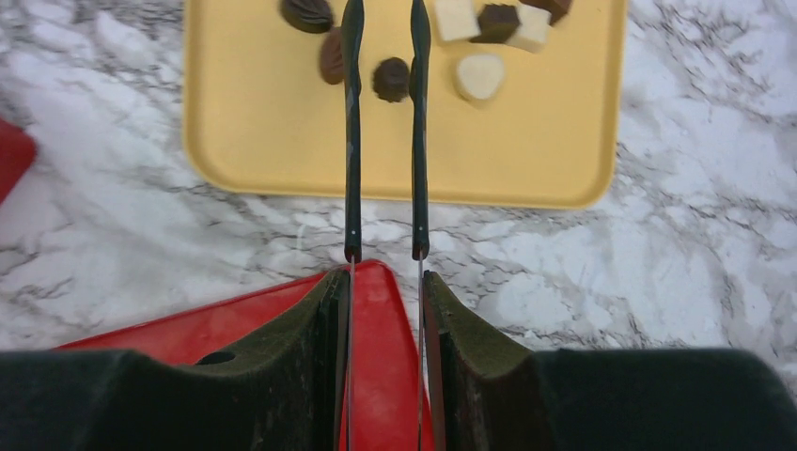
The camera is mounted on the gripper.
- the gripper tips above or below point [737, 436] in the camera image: above
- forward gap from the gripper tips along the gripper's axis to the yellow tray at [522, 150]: 161 mm
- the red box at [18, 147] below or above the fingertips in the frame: above
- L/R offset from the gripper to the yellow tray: right 97 mm
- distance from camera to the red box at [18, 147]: 229 mm
